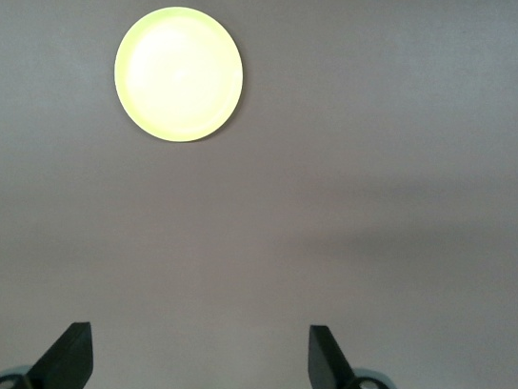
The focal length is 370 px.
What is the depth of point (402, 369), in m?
0.652
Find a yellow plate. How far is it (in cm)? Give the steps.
Location: (178, 73)
Opposite edges: (179, 7), (179, 141)
Size in pixels = 141 - 7 = 134 px
Real size: about 18.5 cm
Depth = focal length * real size / size in pixels = 370 * 18.5 / 134 = 51.1 cm
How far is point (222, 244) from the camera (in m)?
0.605
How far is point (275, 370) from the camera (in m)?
0.661
